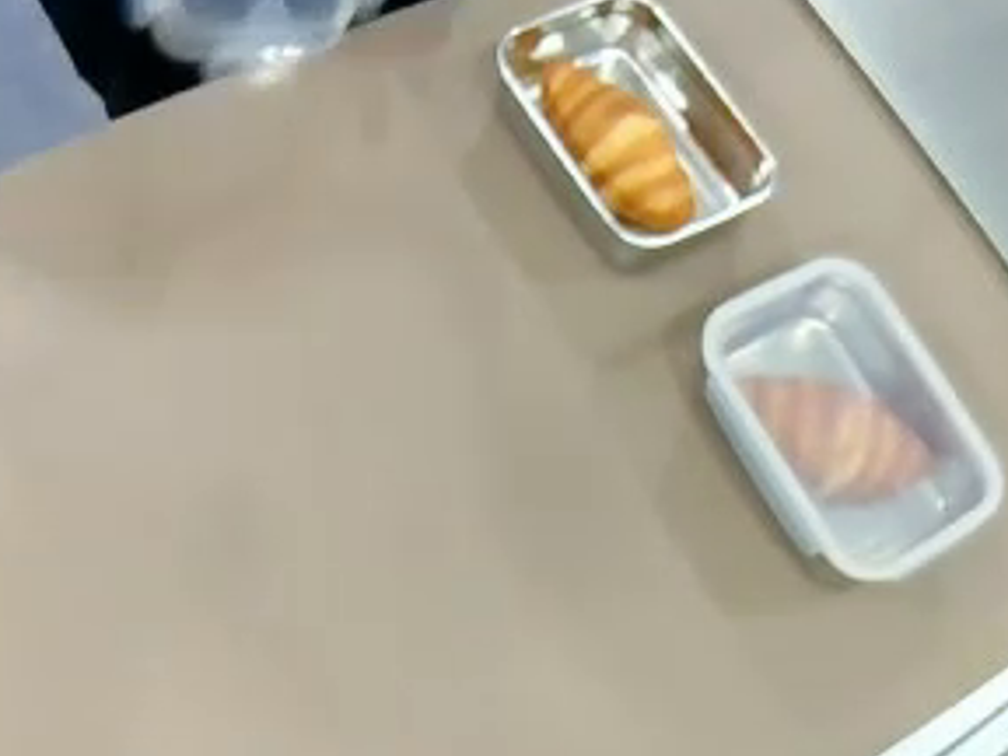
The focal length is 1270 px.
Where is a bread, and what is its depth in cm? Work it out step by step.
Pixel: (621, 141)
Edges: (583, 166), (656, 118)
Size in the image = √((656 - 583)² + (166 - 118)²) = 87 px
Real size ≈ 5.8 cm
Distance from the camera = focal length · real size / size in the image = 1270 · 5.8 / 87 = 84.7 cm
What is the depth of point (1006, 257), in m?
0.856
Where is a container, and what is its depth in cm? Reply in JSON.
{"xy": [824, 323], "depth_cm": 81.0}
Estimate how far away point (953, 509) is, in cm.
76.1
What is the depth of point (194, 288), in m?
0.769
